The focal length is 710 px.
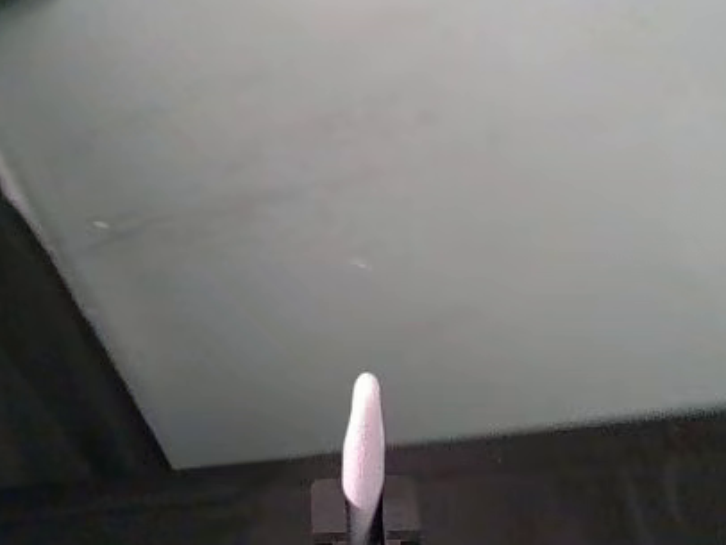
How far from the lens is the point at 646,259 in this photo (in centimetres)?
75.1

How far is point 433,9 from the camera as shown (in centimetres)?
69.1

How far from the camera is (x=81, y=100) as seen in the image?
84.2cm

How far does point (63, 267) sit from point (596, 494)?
2.609 ft

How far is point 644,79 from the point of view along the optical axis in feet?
2.209

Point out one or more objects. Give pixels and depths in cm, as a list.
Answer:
- handle [360,485]: 15.2 cm

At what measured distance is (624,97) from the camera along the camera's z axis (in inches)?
26.97

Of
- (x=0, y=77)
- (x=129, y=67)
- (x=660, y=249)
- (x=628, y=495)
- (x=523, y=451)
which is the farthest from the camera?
(x=0, y=77)

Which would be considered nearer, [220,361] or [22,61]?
[22,61]

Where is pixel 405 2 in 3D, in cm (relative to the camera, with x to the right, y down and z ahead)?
(4.2, -27.0, 69.4)

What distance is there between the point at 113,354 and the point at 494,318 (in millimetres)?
556

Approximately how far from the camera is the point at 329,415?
95.6cm

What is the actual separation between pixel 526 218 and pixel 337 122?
0.753 ft

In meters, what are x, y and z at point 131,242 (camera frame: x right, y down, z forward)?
(-0.309, -0.040, 0.919)

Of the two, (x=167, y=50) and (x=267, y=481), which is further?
(x=167, y=50)

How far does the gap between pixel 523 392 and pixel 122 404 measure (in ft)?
1.819

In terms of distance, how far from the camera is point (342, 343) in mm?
898

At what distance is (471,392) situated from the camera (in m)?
0.879
